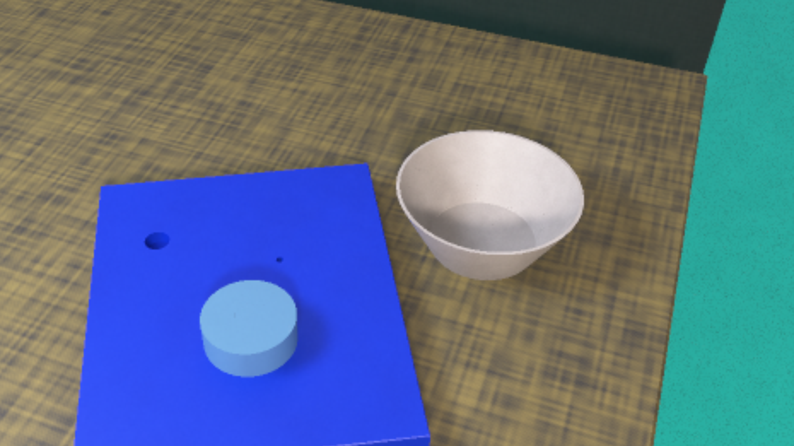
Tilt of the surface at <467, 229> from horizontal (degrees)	0°
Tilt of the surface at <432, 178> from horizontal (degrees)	64°
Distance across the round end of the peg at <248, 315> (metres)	0.049 m
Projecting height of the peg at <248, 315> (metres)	0.018 m
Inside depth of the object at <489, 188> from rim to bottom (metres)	0.040 m
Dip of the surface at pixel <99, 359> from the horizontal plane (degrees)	0°
